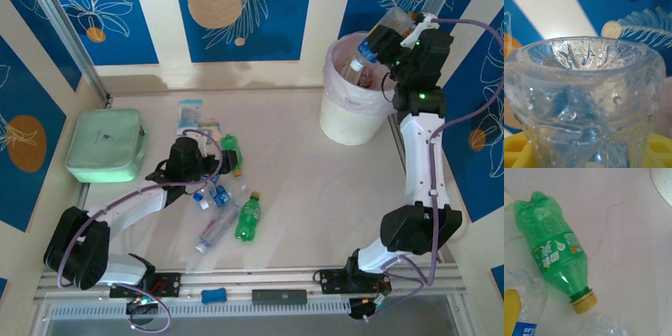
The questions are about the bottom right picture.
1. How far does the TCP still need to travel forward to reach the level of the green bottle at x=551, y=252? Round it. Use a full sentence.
Only counting the approach direction, the green bottle at x=551, y=252 is forward of the fingertip plane by 9 centimeters.
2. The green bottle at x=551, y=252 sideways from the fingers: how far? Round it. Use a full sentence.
Measured sideways from the fingers, the position of the green bottle at x=551, y=252 is 6 centimeters to the left.
